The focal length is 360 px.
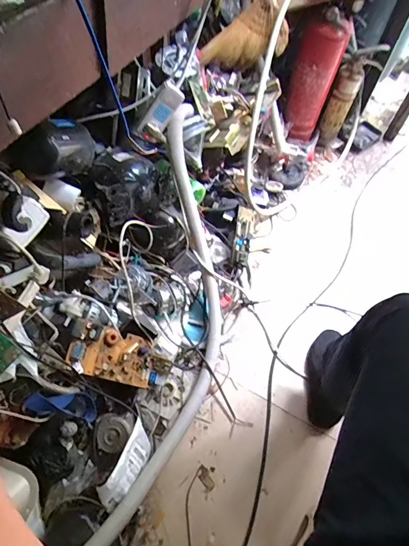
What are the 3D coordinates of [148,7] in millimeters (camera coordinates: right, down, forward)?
(-99, -469, 642)

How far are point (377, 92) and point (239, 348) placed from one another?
137.5cm

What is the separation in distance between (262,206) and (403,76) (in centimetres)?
113.5

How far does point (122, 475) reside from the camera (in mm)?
695

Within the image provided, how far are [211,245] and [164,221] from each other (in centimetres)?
19.3

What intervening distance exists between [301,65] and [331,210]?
496 millimetres

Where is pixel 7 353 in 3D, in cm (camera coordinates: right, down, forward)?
(-30.5, 12.5, 56.1)

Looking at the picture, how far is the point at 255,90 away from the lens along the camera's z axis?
1090 millimetres

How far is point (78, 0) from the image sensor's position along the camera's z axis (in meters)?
0.488

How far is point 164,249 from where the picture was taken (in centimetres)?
100.9

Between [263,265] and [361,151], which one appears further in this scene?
[361,151]

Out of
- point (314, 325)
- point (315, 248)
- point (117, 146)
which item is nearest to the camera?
point (117, 146)

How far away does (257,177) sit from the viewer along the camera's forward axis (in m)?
1.219

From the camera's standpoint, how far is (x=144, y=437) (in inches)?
30.43

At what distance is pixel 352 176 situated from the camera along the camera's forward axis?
1.375 meters

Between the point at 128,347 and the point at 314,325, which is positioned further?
the point at 314,325

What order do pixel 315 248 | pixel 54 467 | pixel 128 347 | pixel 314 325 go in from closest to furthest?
pixel 54 467 < pixel 128 347 < pixel 314 325 < pixel 315 248

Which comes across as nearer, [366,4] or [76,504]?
[76,504]

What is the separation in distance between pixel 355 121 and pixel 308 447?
117.4 cm

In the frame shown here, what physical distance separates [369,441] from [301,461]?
43.3cm

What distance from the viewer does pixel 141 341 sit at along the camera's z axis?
2.732 feet

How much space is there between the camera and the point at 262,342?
100.2cm

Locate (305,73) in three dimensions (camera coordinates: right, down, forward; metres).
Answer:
(0.322, -0.635, 1.154)
